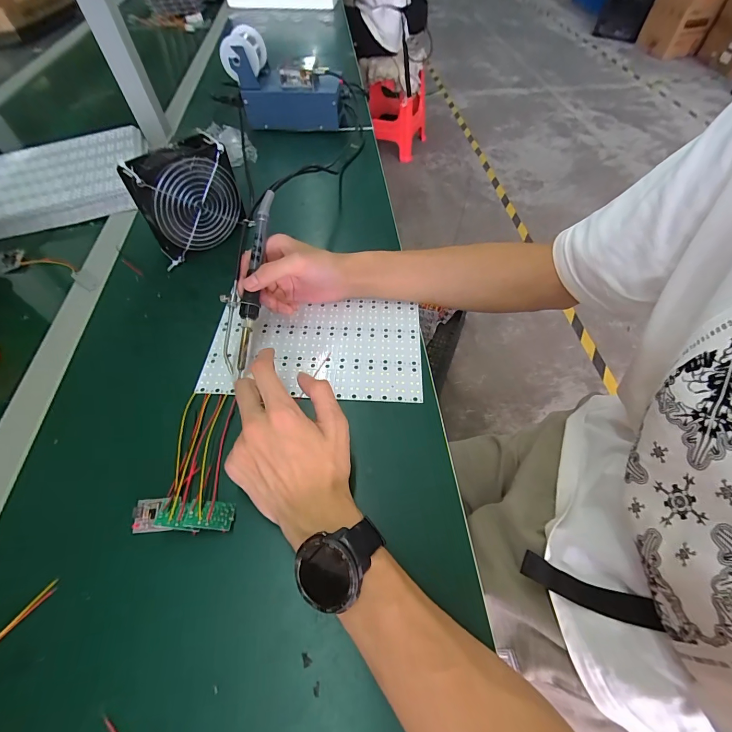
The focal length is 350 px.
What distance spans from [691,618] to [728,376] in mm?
171

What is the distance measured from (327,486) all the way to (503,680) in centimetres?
15.7

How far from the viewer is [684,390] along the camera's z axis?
277 mm

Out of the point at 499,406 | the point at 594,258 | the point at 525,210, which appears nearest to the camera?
the point at 594,258

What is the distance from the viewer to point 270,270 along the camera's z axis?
0.36 meters

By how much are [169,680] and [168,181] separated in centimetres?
47.0

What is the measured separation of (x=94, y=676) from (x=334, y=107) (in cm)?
82.3

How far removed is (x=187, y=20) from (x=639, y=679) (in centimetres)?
183.0

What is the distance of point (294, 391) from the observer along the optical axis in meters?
0.37

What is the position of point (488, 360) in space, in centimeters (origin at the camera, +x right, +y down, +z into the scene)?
(44.4, -2.0, 128.2)

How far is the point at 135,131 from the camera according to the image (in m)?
0.66

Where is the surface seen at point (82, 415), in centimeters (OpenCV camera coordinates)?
(-29.4, 5.1, 36.6)

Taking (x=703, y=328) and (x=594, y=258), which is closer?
(x=703, y=328)

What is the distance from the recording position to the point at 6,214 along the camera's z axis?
1.748 ft

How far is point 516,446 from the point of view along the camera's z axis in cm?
48.3

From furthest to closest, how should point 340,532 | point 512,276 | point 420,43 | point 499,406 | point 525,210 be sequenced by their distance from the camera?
1. point 420,43
2. point 525,210
3. point 499,406
4. point 512,276
5. point 340,532

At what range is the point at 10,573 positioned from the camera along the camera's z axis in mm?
277

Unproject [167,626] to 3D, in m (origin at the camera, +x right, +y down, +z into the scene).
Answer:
(-0.144, 0.188, 0.255)

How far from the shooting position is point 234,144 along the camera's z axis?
623mm

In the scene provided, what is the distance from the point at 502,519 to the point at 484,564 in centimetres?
5.6

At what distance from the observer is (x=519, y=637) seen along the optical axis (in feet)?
1.20

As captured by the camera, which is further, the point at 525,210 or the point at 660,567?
the point at 525,210
